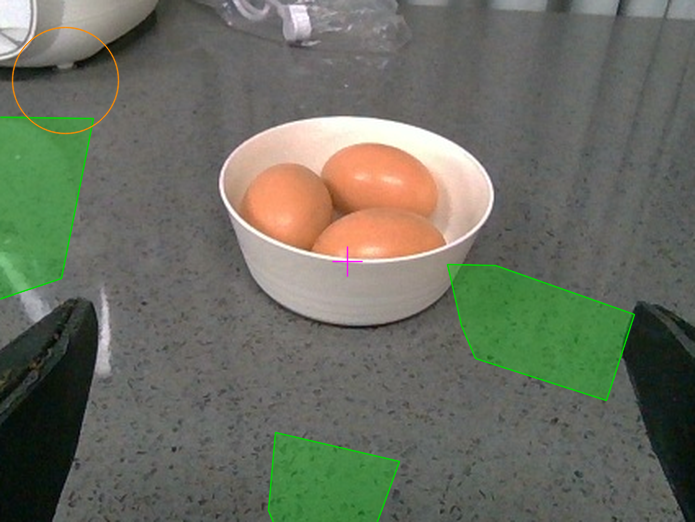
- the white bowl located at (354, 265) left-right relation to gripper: right
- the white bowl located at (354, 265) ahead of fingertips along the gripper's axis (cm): 11.6
